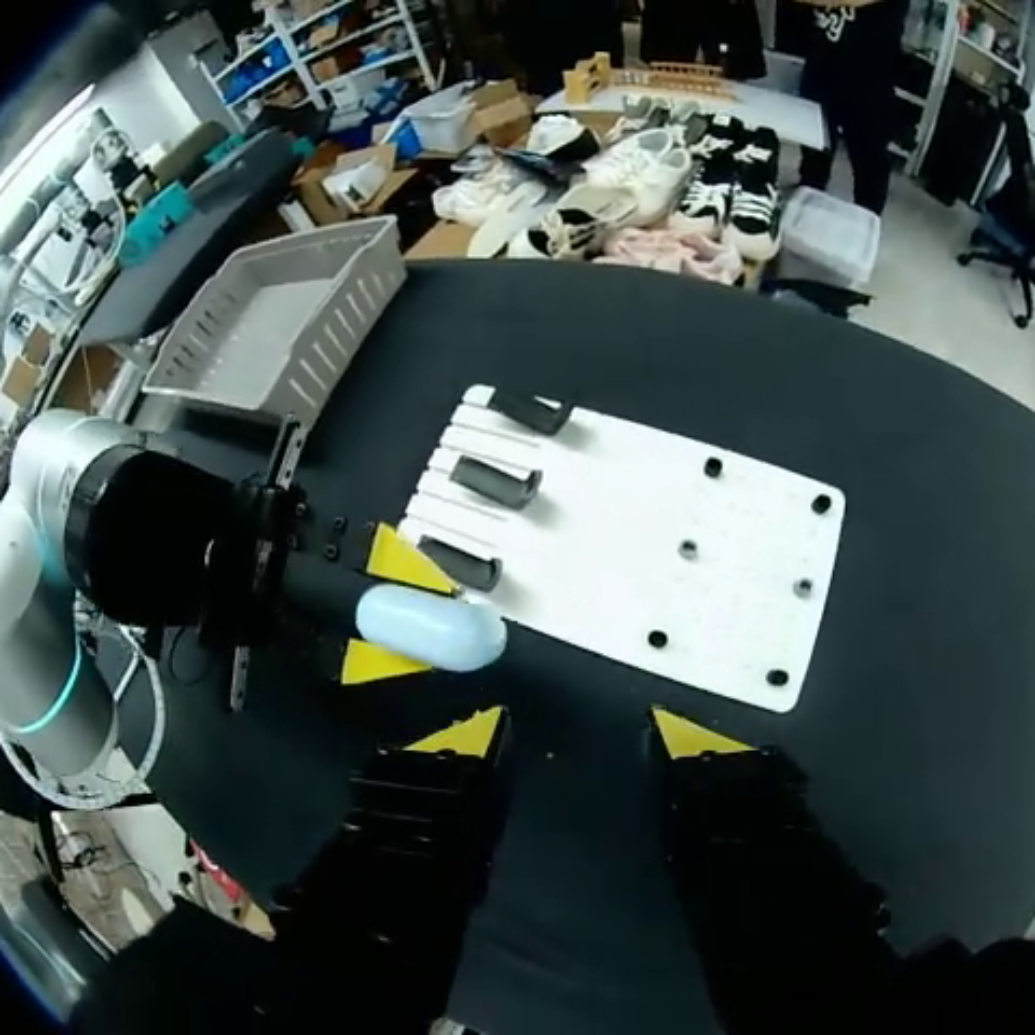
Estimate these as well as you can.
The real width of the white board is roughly 6.1 inches.
